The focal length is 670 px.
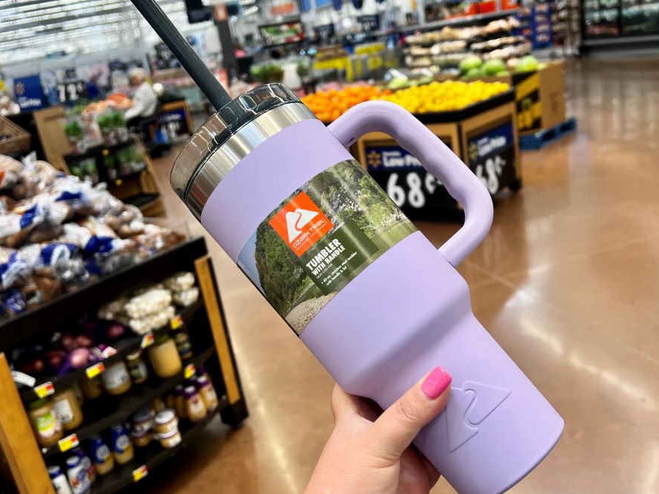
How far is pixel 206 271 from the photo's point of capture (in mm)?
2623

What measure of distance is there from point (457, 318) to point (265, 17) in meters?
27.0

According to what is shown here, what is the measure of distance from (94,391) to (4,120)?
4.74 metres

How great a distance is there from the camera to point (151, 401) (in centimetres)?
247

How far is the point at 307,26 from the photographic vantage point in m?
21.4

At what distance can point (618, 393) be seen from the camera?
2.58m

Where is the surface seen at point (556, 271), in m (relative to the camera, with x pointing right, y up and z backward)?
(1.30, -0.14, -3.77)

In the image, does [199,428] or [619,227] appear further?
[619,227]

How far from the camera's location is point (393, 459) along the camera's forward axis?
0.76 metres

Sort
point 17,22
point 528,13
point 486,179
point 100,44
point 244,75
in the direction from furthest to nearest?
1. point 100,44
2. point 17,22
3. point 528,13
4. point 244,75
5. point 486,179

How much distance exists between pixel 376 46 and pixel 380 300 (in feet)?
40.2

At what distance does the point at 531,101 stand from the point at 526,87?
0.19m

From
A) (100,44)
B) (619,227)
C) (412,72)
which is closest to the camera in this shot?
(619,227)

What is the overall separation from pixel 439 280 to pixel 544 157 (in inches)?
244

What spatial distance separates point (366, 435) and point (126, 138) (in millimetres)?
6818

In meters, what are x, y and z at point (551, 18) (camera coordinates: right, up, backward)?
(6.28, 6.46, -18.88)

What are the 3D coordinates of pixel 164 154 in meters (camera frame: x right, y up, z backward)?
(-2.89, 1.62, -11.89)

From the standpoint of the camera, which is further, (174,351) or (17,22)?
(17,22)

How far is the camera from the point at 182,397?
2.61m

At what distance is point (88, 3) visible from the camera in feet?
81.4

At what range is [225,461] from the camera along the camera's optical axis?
260 centimetres

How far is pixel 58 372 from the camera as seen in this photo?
2177 millimetres

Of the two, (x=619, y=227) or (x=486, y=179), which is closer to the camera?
(x=619, y=227)
